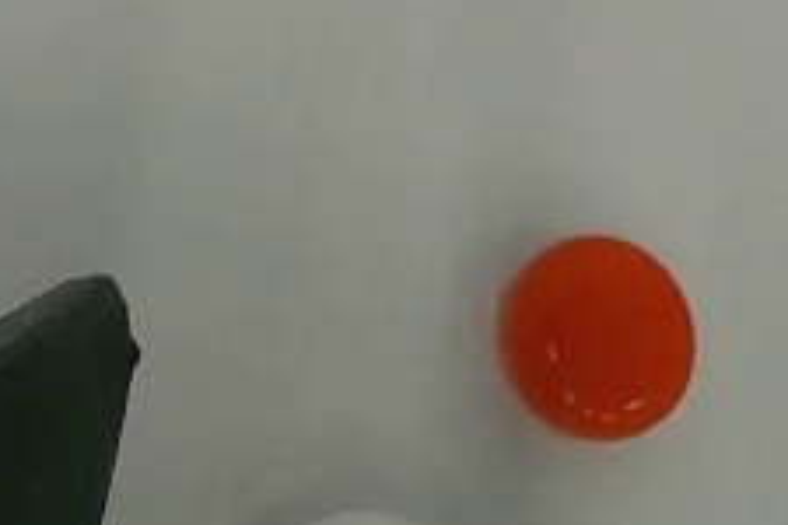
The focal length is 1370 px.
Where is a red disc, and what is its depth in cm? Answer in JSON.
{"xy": [597, 334], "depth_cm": 32.0}
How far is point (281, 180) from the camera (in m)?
0.315
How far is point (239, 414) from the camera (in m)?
0.292
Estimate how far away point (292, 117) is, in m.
0.321
